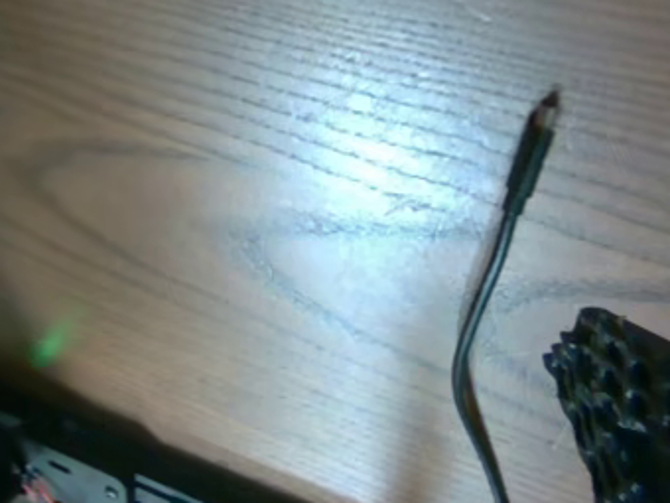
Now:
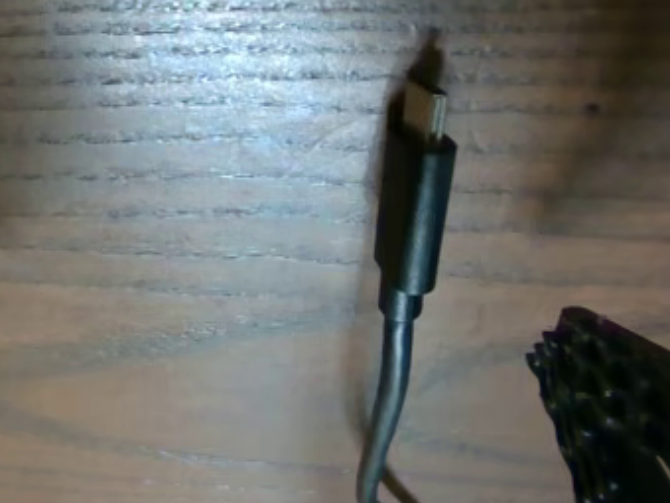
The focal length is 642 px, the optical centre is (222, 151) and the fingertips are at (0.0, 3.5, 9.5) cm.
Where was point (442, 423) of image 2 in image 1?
[516, 344]
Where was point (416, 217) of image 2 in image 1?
[529, 165]
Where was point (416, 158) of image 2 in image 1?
[536, 136]
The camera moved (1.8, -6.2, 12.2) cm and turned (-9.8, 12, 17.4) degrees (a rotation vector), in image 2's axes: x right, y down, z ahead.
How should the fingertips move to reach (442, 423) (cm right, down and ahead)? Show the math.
Same point in image 1: (516, 344)
Lens distortion: small
With the camera's turn undone = (516, 344) rotated by (9.8, -12, -17.4) degrees = (385, 153)
Disparity in y = 153 − 423 = -270 px
Pixels from centre = 153 − 151 = 2 px
Depth = (focal length × move down − pixels from centre × move ahead) ÷ disparity = (642 × (-6.2) − 2 × 12.2) ÷ (-270) = (-3980.4 − 24.4) ÷ (-270) = -4004.8 ÷ (-270) = 14.8 cm
Right of the camera = (x − centre x) × depth ÷ focal length = (442 − 222) × 14.8 ÷ 642 = 5.1 cm
Down from the camera = (y − centre y) × depth ÷ focal length = (423 − 151) × 14.8 ÷ 642 = 6.3 cm
Offset = (right, down, depth) − fingertips = (5.1, 6.3, 14.8) − (0.0, 3.5, 9.5) = (5.1, 2.8, 5.3) cm
If I closed now, would that point be between the fingertips? no
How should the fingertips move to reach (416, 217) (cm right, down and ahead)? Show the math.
Same point in image 1: (529, 165)
Lens distortion: small
With the camera's turn undone = (529, 165) rotated by (9.8, -12, -17.4) degrees = (358, -10)
Disparity in y = -10 − 217 = -227 px
Pixels from centre = -10 − 151 = -161 px
Depth = (focal length × move down − pixels from centre × move ahead) ÷ disparity = (642 × (-6.2) − (-161) × 12.2) ÷ (-227) = (-3980.4 − (-1964.2)) ÷ (-227) = -2016.2 ÷ (-227) = 8.9 cm
Right of the camera = (x − centre x) × depth ÷ focal length = (416 − 222) × 8.9 ÷ 642 = 2.7 cm
Down from the camera = (y − centre y) × depth ÷ focal length = (217 − 151) × 8.9 ÷ 642 = 0.9 cm
Offset = (right, down, depth) − fingertips = (2.7, 0.9, 8.9) − (0.0, 3.5, 9.5) = (2.7, -2.6, -0.6) cm
If I closed now, would that point be between the fingertips? no
